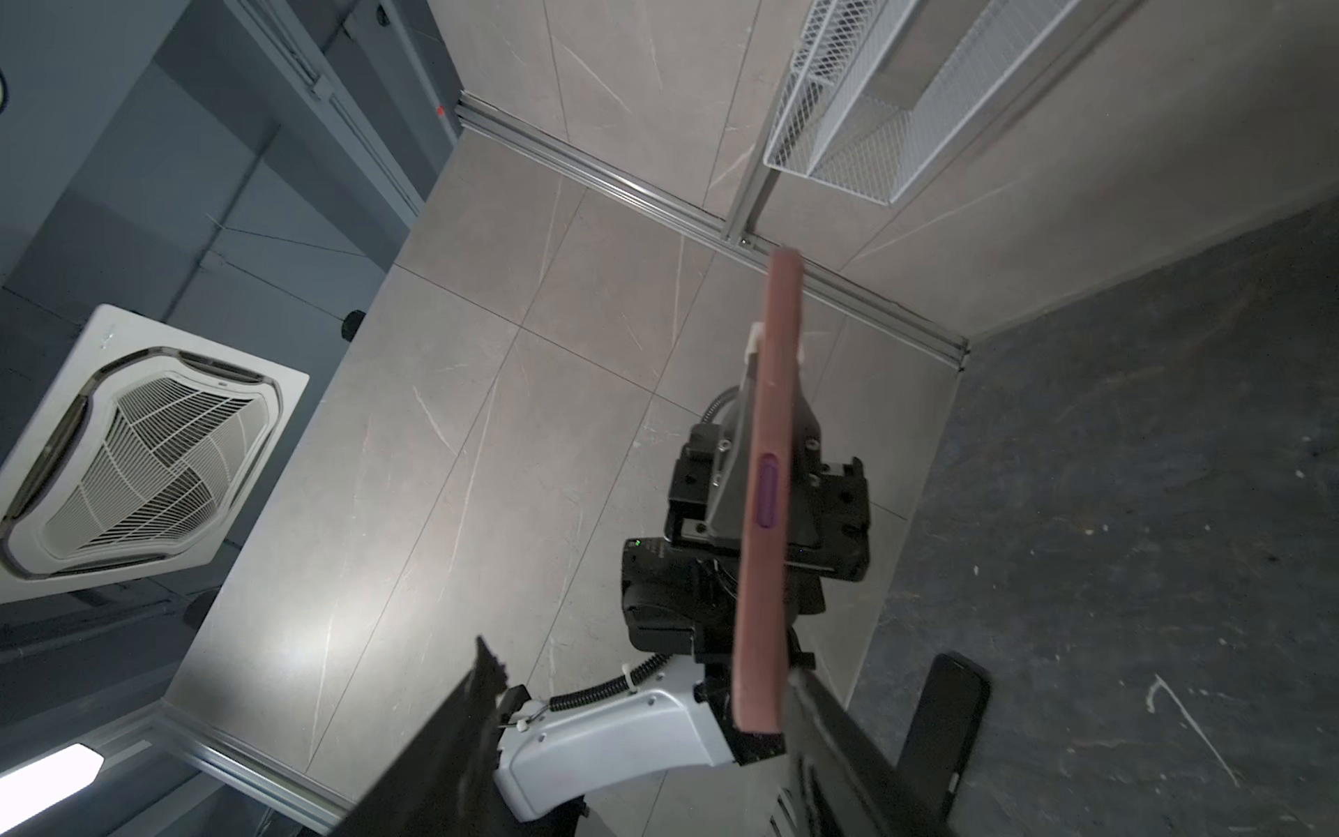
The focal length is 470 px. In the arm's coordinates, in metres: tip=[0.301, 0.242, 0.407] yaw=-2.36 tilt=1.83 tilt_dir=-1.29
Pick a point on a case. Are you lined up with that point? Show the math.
Case: at (768, 508)
Spot straight below the gripper: below the picture
Gap right in the picture ≈ 0.044 m
Gap up in the picture ≈ 0.028 m
Picture right, in the arm's axes = (cos(yaw), sin(yaw)) = (cos(-2.36), sin(-2.36)) = (-0.710, -0.704)
Picture up, in the arm's axes = (-sin(yaw), cos(yaw)) = (0.704, -0.710)
Move = gap right · picture right + gap up · picture up = 0.044 · (-0.710, -0.704) + 0.028 · (0.704, -0.710) = (-0.012, -0.051) m
Target = tip + move = (0.301, 0.242) + (-0.012, -0.051) = (0.289, 0.191) m
Distance to move = √((-0.012)² + (-0.051)²) = 0.052 m
Lined up (within 0.02 m)? 0.052 ≥ 0.02, so no
